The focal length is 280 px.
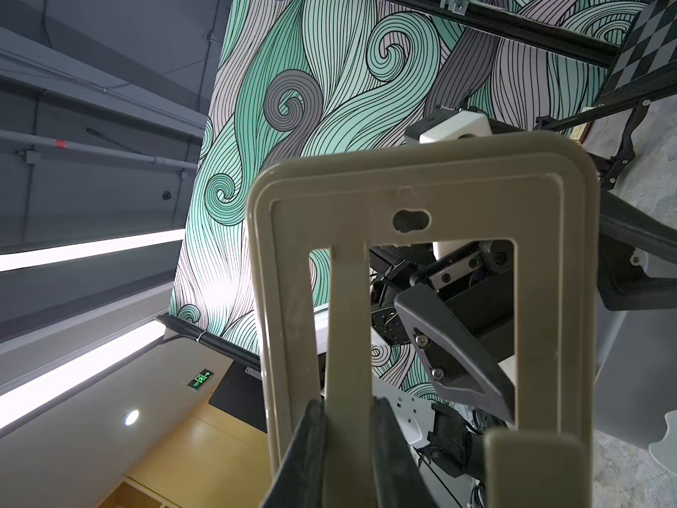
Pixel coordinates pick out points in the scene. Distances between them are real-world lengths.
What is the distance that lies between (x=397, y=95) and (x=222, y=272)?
703 millimetres

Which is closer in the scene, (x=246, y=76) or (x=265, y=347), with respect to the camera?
(x=265, y=347)

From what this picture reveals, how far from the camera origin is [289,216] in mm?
93

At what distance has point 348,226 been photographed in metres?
0.10

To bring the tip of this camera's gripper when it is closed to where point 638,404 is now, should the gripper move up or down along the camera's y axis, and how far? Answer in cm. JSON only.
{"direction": "down", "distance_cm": 8.6}

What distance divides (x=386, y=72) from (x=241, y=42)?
0.42 metres

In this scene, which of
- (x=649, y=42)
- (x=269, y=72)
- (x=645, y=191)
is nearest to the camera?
(x=645, y=191)

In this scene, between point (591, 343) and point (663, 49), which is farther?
point (663, 49)

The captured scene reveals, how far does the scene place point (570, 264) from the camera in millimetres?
83

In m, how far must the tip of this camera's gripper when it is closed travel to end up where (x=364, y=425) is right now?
0.02

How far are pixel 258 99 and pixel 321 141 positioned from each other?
215mm

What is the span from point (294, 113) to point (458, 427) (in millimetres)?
790

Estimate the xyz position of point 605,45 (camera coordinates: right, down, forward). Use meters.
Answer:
(0.544, -0.396, 0.565)

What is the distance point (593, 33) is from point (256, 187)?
827 mm

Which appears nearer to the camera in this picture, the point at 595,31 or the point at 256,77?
the point at 595,31

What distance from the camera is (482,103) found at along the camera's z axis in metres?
0.68

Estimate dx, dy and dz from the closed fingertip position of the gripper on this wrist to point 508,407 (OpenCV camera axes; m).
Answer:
(0.065, 0.007, 0.017)

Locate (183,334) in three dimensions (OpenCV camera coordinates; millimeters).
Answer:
(-511, 248, 953)

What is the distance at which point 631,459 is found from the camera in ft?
1.00

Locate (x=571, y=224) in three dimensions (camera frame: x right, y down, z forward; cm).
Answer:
(6.7, -0.8, 8.2)

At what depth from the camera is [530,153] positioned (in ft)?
0.27

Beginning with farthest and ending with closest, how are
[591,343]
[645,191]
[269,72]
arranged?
[269,72]
[645,191]
[591,343]

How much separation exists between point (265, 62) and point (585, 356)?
2.996 feet

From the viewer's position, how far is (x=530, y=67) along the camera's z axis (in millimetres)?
647

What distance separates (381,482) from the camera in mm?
62

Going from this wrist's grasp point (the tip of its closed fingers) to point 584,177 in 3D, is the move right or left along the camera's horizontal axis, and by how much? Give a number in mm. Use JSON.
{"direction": "right", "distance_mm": 67}

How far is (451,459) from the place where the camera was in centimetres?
48.9
